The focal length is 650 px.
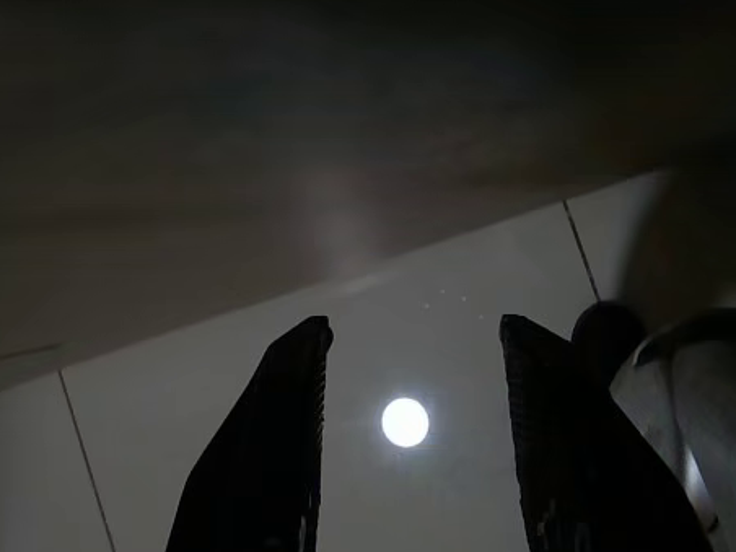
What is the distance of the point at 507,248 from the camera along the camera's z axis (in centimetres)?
63.0

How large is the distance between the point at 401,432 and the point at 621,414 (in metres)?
0.600

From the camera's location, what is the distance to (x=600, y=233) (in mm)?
617

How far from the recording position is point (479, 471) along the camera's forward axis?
0.654 meters

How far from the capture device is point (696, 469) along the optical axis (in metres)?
0.251

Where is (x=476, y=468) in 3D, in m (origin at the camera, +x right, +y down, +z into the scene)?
(0.110, 0.194, 0.654)

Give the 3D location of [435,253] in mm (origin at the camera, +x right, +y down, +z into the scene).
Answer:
(67, -22, 643)

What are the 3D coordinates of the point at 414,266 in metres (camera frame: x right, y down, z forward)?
(0.047, -0.010, 0.646)

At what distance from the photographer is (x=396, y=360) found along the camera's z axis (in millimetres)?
659

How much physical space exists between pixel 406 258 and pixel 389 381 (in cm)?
12.7

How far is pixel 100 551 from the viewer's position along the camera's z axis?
743 mm

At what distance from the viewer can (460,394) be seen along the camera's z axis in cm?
65.1

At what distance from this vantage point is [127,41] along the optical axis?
8.1cm

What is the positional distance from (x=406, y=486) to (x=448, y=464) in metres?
0.049

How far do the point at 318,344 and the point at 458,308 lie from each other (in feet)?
1.813

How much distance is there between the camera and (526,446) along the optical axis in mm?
91
